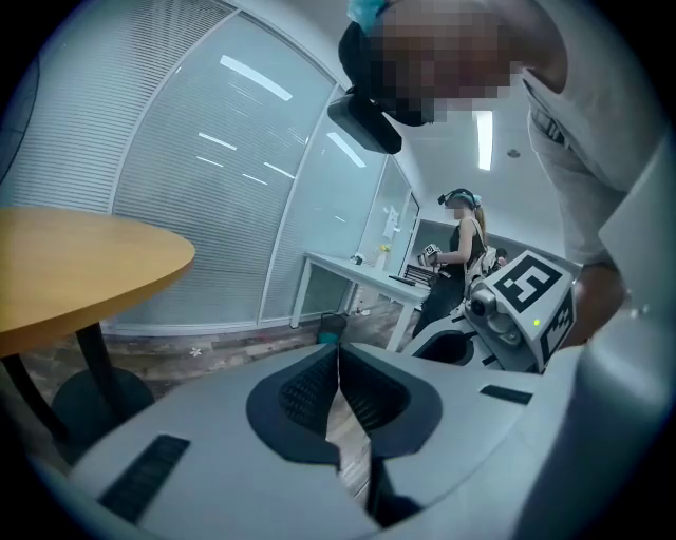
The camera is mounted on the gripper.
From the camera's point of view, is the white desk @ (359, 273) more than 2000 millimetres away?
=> no
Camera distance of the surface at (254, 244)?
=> 1051 millimetres
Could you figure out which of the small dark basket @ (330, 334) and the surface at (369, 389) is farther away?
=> the small dark basket @ (330, 334)
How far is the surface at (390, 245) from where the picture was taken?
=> 2612 millimetres
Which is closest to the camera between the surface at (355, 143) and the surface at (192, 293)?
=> the surface at (192, 293)
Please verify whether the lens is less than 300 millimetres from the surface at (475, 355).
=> yes
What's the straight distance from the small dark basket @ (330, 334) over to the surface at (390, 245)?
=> 1887 millimetres
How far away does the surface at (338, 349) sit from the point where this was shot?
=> 103 millimetres
